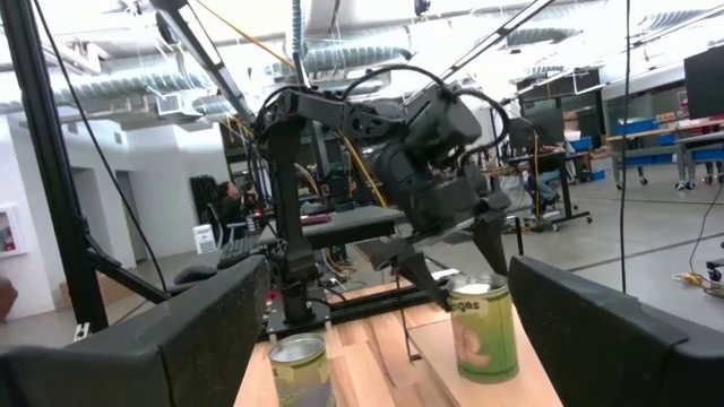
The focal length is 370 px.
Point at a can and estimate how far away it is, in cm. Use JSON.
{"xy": [482, 328], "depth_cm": 38.6}
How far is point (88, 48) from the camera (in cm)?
348.9
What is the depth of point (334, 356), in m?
0.60
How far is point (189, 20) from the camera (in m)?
2.31
